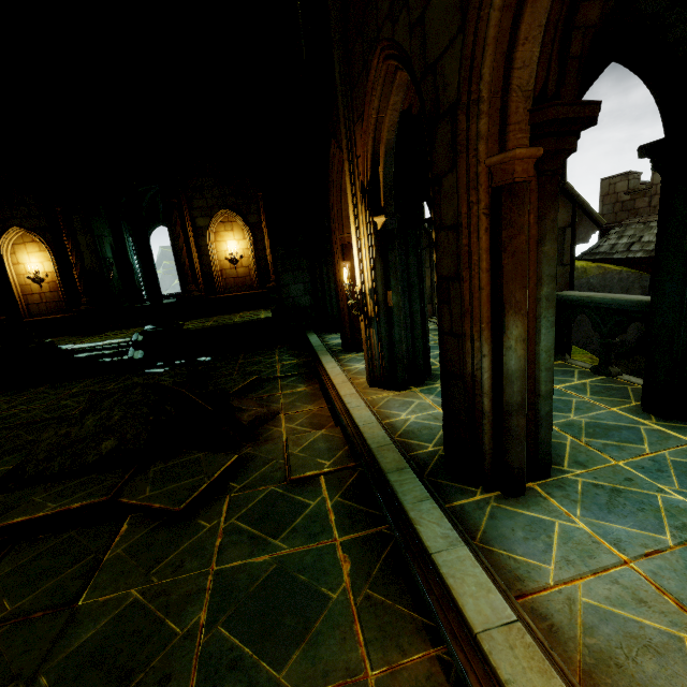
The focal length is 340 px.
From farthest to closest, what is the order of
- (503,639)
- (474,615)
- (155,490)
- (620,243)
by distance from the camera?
(620,243), (155,490), (474,615), (503,639)

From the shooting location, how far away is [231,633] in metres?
2.55

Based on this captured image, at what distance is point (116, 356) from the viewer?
11602mm

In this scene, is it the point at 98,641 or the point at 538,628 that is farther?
the point at 98,641

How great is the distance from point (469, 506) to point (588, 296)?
455 cm

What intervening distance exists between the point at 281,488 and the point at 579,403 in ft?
14.2

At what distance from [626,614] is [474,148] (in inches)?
133

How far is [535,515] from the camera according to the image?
3.00 metres

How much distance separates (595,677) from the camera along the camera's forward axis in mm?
1867

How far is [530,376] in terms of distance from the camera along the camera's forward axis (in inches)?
124

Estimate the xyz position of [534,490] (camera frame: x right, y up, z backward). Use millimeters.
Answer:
(1834, -1410, -3307)

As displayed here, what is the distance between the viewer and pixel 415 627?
2.46 m

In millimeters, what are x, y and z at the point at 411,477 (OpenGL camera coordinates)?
(693, -1358, -3490)

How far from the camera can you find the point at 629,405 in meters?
4.71

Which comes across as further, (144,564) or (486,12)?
(144,564)

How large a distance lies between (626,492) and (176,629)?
3.97 meters

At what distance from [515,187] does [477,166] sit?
1.12 feet

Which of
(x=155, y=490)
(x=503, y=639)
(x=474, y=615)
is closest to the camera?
(x=503, y=639)

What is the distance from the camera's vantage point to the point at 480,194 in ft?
8.95

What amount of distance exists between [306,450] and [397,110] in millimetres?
4849

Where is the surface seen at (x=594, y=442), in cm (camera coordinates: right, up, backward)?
(288, -114, -395)

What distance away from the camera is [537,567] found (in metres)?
2.52

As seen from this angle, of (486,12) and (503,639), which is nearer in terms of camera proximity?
(503,639)
